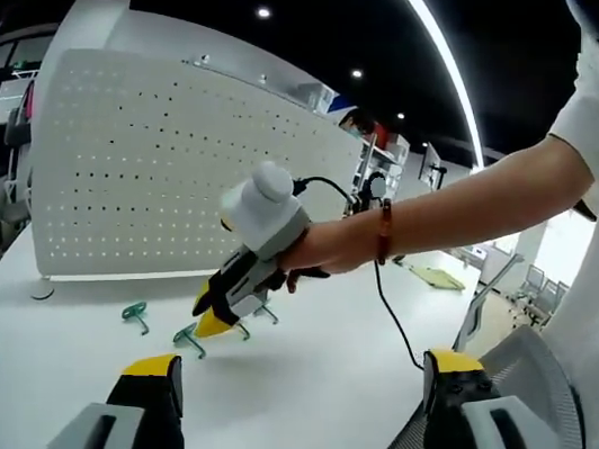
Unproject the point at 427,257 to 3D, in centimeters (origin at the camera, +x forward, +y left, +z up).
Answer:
(128.2, -77.2, -18.3)

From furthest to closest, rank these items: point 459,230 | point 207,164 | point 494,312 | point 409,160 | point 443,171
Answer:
point 409,160 > point 494,312 > point 443,171 > point 207,164 > point 459,230

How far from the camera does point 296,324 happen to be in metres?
0.369

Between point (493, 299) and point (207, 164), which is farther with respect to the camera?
point (493, 299)

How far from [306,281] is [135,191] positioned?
0.408m

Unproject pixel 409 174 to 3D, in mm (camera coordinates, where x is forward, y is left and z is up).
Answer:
(5196, -2611, 1225)

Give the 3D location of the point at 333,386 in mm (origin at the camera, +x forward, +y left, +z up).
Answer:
(250, -45, -205)

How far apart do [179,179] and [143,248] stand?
13.2 centimetres

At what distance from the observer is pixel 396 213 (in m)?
0.211

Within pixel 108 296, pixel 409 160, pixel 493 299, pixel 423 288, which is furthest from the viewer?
pixel 409 160

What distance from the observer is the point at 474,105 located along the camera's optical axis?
2.654 metres

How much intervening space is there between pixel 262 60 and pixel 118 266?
3240 millimetres

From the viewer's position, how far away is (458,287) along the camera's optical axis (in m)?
0.804

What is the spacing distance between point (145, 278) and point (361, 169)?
382.2 centimetres

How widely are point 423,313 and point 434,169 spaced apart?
1.974 metres

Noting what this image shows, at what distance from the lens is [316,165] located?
1.778 ft

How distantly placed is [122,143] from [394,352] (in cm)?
55.6

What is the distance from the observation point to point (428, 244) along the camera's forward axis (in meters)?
0.205

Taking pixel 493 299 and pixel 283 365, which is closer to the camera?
pixel 283 365

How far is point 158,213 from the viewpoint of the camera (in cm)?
34.4

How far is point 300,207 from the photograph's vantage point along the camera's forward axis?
223 millimetres

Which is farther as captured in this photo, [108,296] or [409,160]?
[409,160]

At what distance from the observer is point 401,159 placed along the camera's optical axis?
4834mm
